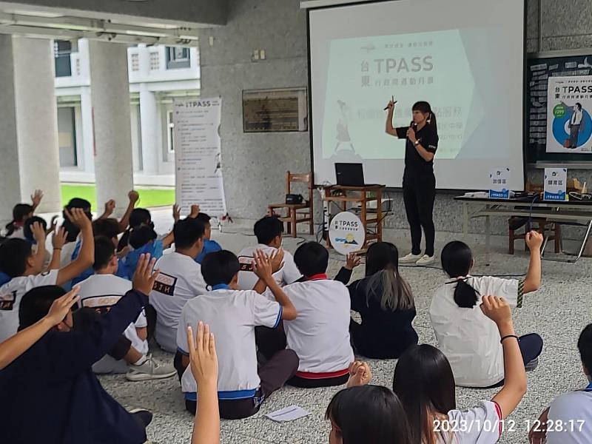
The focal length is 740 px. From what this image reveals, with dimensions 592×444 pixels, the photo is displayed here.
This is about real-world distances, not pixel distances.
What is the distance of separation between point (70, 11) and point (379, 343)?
18.4 ft

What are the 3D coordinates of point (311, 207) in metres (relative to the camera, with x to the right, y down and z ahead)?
(0.17, -0.16, 8.35)

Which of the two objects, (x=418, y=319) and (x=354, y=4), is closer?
(x=418, y=319)

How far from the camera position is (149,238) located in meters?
4.57

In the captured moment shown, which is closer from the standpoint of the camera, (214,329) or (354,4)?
(214,329)

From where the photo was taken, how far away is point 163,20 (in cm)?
875

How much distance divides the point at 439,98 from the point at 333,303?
4551 mm

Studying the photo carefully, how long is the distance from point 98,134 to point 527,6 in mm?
6597

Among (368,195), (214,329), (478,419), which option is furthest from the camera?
(368,195)

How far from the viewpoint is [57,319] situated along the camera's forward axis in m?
2.14

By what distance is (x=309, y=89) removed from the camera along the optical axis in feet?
27.8

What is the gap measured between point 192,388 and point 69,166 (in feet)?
72.9

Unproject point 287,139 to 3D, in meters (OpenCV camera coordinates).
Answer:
(-0.10, -1.00, 9.01)

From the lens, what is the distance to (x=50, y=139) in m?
11.8

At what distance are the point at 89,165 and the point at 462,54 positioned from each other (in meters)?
17.2

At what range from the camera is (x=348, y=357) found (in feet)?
11.8

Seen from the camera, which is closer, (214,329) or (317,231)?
(214,329)

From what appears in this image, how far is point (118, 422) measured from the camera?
99.7 inches

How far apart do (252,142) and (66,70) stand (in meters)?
14.5

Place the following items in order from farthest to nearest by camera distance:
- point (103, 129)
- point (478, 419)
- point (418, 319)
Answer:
point (103, 129) > point (418, 319) > point (478, 419)

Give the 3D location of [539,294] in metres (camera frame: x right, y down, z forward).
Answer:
(1.74, 0.52, 5.31)

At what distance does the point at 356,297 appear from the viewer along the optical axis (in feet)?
12.6

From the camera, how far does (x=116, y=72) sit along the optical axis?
11039 mm
